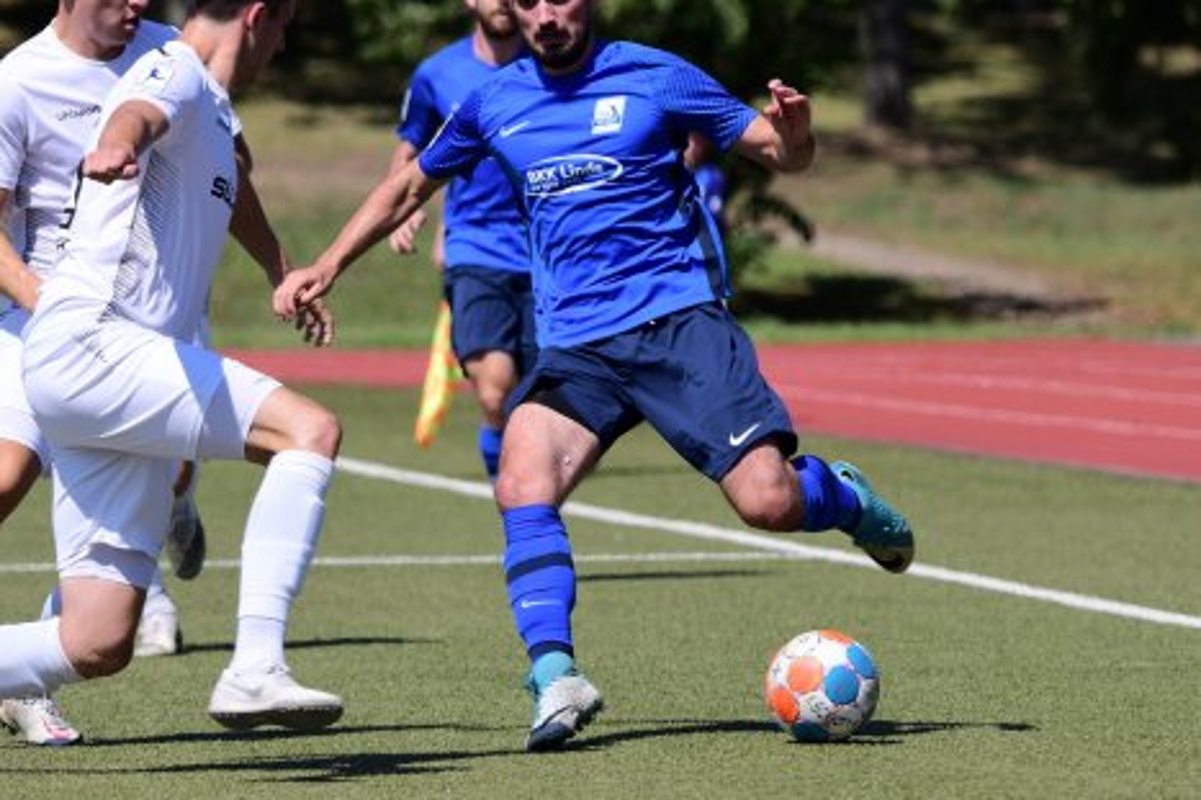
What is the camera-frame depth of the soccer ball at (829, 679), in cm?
1552.3
